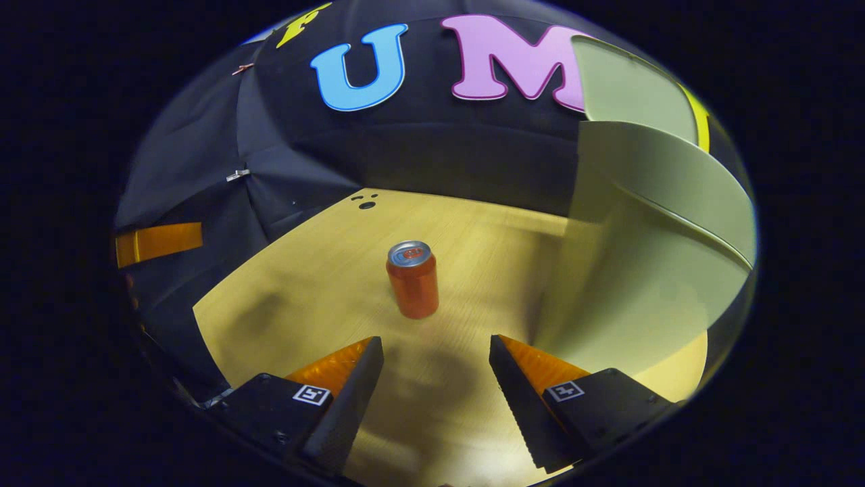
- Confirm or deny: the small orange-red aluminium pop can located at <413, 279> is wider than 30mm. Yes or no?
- yes
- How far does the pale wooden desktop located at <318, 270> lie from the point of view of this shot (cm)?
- 42.8cm
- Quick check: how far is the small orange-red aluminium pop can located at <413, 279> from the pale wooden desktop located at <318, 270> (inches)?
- 11.0in
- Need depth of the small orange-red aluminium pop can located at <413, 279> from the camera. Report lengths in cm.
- 26.3cm
